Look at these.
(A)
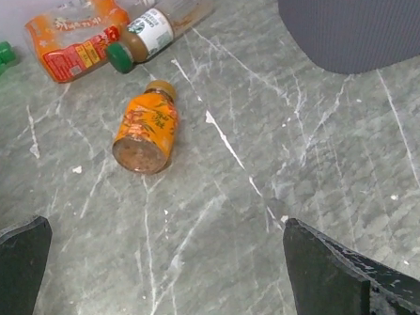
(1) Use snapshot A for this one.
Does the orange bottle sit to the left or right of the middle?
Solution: Left
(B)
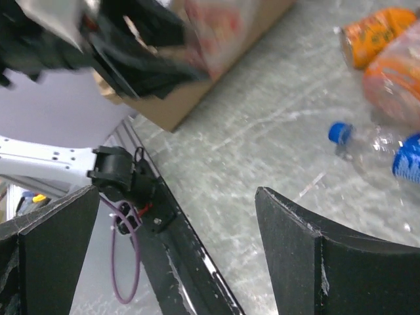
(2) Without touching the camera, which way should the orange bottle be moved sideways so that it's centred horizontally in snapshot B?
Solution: Left
